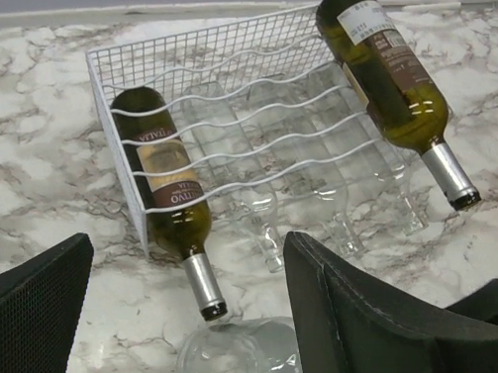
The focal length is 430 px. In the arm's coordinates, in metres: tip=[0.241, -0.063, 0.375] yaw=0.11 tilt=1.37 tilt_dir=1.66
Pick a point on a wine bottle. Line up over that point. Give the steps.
Wine bottle: at (181, 226)
Where the gripper would land: (164, 363)
Gap right in the picture ≈ 0.012 m
Gap up in the picture ≈ 0.134 m
Picture right, in the arm's axes = (cos(yaw), sin(yaw)) = (cos(0.11), sin(0.11)) = (0.994, 0.110)
Picture up, in the arm's axes = (-sin(yaw), cos(yaw)) = (-0.110, 0.994)
Move = gap right · picture right + gap up · picture up = 0.012 · (0.994, 0.110) + 0.134 · (-0.110, 0.994) = (-0.003, 0.135) m
Goal = tip + move = (0.241, -0.063) + (-0.003, 0.135) = (0.238, 0.072) m
Distance to move = √((-0.003)² + 0.135²) = 0.135 m
Lined up already (within 0.02 m)? 0.135 ≥ 0.02, so no
